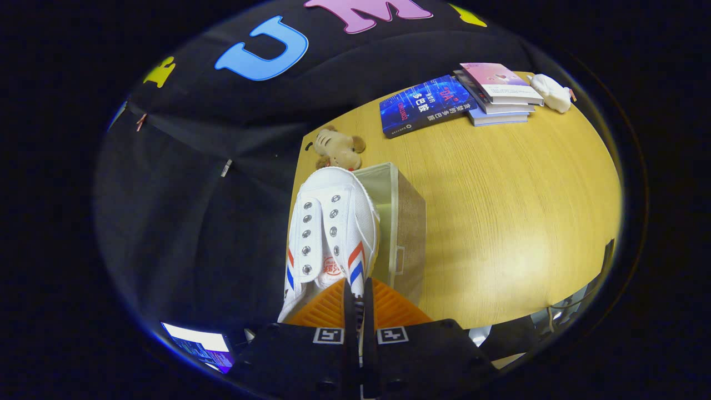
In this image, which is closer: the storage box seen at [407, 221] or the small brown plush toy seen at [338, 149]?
storage box
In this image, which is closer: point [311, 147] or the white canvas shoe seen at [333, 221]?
white canvas shoe seen at [333, 221]
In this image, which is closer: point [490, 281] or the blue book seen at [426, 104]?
point [490, 281]
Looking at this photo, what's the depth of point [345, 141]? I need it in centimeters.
51.2
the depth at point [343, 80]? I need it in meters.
0.535
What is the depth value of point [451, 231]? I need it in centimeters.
32.4
